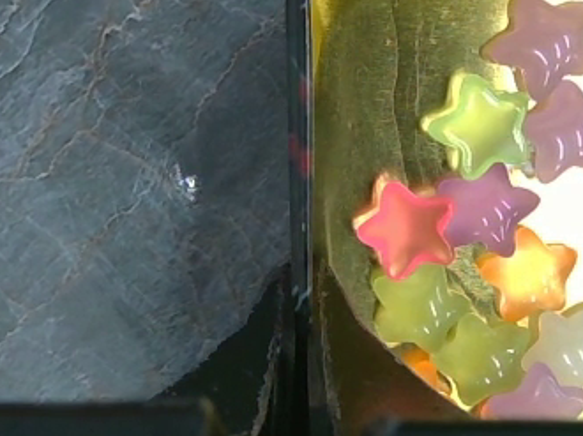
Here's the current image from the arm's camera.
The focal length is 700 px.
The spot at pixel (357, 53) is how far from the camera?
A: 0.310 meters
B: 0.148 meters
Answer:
B
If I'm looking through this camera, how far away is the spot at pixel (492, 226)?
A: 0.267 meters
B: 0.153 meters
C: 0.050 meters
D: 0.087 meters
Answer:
B
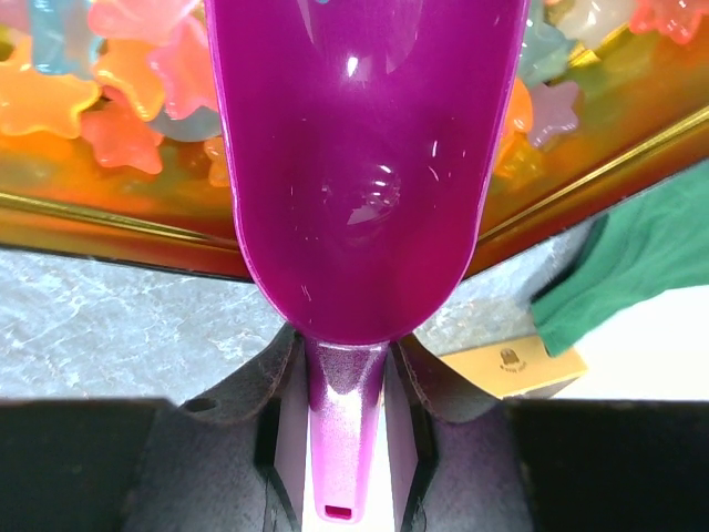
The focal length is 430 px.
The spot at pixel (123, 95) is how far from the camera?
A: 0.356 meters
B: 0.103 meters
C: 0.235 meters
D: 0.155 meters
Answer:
B
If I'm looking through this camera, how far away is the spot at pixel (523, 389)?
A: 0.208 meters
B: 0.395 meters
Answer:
B
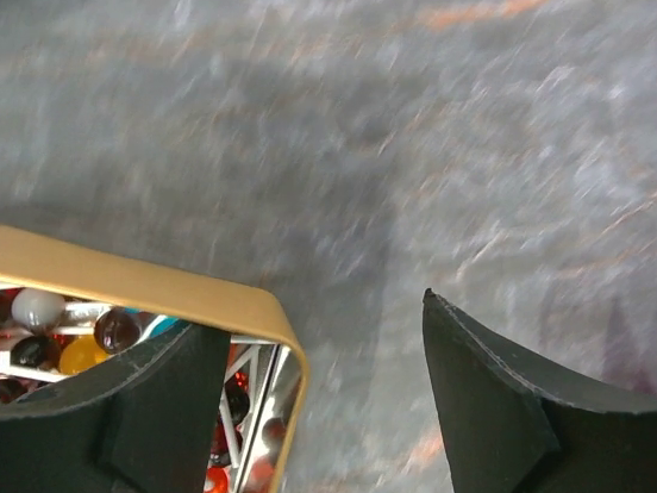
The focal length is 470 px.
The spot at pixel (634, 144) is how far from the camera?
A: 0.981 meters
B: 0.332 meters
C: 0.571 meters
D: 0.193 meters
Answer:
D
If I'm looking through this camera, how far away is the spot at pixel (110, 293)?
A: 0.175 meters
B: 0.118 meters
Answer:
B
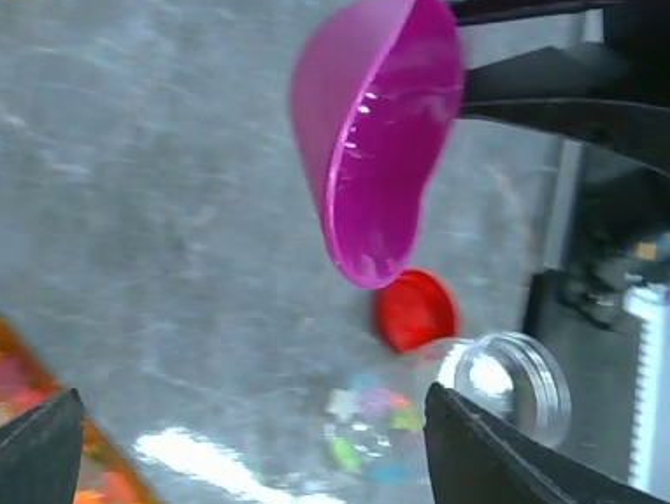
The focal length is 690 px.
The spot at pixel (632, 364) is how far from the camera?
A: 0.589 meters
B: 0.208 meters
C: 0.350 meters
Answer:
A
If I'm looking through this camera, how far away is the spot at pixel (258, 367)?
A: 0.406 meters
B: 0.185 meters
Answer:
A
